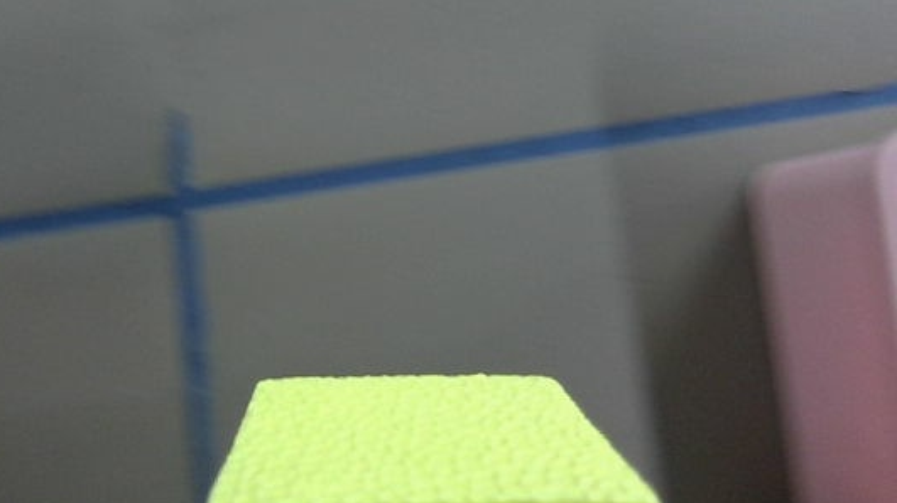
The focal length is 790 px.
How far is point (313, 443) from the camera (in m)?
0.10
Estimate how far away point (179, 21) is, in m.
0.33
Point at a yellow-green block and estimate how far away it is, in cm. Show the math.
Location: (350, 471)
Edges: (222, 470), (632, 470)
Size in pixels = 632 - 222 = 410 px
Real size: about 4.7 cm
Distance = focal length * real size / size in pixels = 790 * 4.7 / 410 = 9.1 cm
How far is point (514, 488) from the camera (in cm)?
8.6
